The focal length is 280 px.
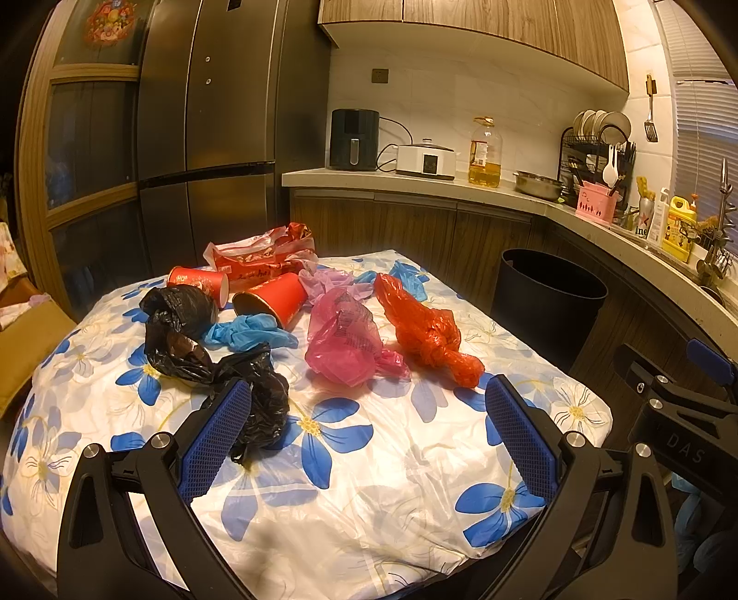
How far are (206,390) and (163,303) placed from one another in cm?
11.5

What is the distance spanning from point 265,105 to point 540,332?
0.97 meters

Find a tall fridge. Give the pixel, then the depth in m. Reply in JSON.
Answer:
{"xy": [206, 139], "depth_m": 0.781}

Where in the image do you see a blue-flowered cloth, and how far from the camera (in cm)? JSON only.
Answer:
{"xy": [360, 466], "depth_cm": 20.8}

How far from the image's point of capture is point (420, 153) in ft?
3.49

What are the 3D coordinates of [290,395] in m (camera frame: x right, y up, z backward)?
(-0.076, -0.093, -0.267)

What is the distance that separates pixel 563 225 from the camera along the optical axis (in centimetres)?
72.8

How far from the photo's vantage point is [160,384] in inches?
9.31

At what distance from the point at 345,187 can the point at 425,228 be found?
32.3 cm

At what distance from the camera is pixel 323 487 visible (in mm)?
186

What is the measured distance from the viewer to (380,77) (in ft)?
3.82

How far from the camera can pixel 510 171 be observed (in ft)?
4.28

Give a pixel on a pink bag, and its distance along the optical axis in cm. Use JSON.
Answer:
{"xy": [343, 344], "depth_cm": 25.4}

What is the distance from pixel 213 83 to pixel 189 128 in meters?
0.19

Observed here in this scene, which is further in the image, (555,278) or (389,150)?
(389,150)

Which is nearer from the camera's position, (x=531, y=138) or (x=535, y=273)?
(x=535, y=273)

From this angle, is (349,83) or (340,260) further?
(349,83)

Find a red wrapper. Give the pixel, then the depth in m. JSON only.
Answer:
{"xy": [263, 259], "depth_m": 0.429}

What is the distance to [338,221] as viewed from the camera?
1.02 metres

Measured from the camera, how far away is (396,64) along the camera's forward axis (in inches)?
43.98

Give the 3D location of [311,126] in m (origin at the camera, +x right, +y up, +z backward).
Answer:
(-0.257, 0.807, -1.115)

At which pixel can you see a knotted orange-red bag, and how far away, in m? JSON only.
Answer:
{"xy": [427, 334], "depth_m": 0.298}

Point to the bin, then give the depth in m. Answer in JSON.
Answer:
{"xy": [550, 294], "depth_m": 0.371}
